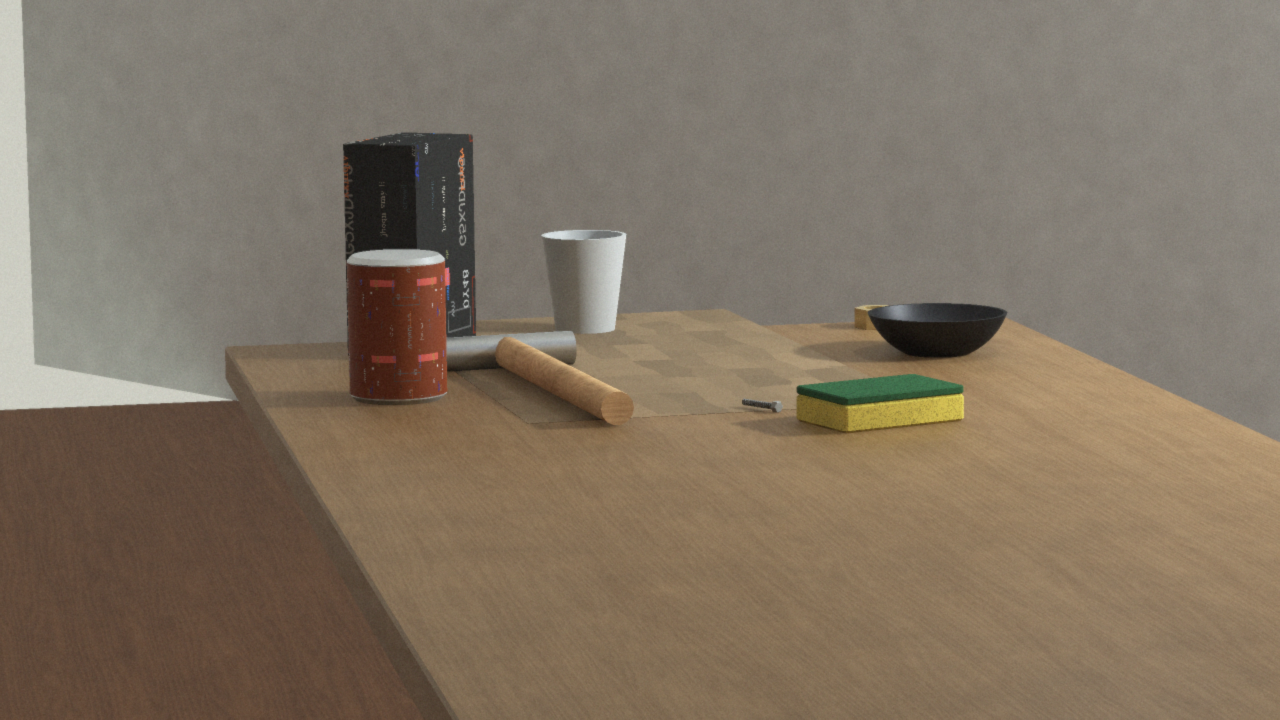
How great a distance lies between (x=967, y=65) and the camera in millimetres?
5874

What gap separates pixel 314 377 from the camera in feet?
9.53

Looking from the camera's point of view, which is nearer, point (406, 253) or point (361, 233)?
point (406, 253)

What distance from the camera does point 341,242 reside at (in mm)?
7090

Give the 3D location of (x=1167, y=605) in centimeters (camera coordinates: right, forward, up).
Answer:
(29.4, 205.2, -13.7)

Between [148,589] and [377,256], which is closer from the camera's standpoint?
[377,256]

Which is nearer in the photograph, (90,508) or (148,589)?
(148,589)

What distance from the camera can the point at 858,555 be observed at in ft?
7.21

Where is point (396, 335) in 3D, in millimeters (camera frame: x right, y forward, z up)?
(-182, 2754, 18)

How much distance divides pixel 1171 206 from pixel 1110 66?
24.1 cm

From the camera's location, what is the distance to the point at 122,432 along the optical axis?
702.9cm

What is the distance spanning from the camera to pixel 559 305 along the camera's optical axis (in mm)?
3129

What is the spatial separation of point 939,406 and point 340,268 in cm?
452.1

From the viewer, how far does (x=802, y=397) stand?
2664mm

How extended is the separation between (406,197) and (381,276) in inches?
9.16

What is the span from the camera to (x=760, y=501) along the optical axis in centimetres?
237.0

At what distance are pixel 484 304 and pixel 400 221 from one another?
382.7 cm
